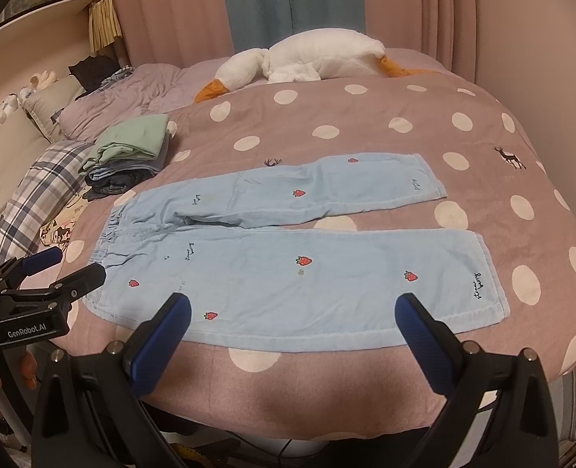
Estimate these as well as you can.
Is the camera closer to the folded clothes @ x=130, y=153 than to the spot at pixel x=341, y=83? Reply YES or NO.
YES
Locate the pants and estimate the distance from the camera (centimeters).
x=295, y=268, 32.2 cm
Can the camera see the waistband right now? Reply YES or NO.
YES
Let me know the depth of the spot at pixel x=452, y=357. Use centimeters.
~6.0 cm
